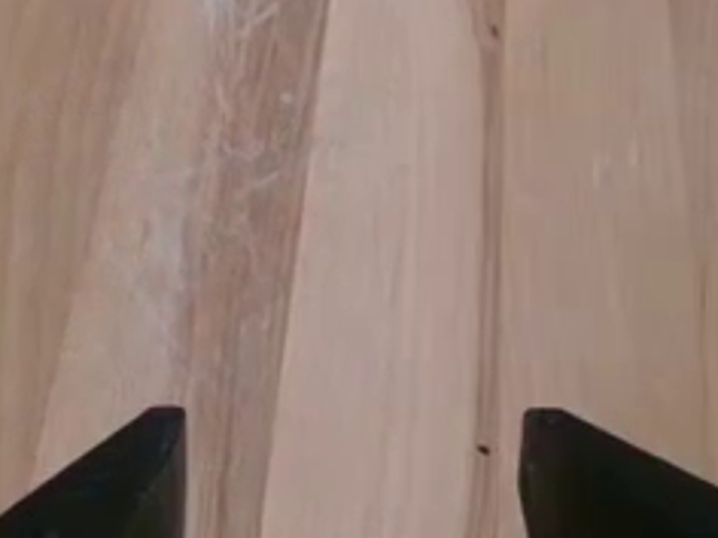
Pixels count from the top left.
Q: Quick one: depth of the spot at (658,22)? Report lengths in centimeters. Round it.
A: 28 centimeters
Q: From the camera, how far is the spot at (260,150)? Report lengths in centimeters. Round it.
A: 23 centimeters
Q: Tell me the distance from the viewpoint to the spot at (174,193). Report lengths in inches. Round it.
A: 9 inches
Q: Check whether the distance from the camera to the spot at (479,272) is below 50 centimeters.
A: yep
